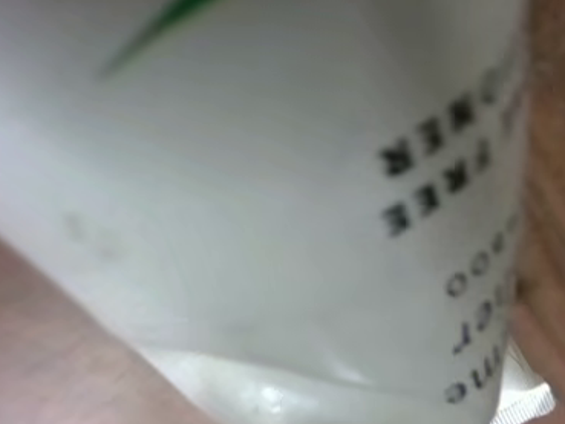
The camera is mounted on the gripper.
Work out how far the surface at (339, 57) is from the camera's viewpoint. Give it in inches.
3.1 inches

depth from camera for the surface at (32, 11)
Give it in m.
0.068 meters

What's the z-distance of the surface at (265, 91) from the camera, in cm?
7.9 centimeters

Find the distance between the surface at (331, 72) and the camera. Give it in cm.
8.0 centimeters

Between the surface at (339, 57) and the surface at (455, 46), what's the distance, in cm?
2.1 centimeters

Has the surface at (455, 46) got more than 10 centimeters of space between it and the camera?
no

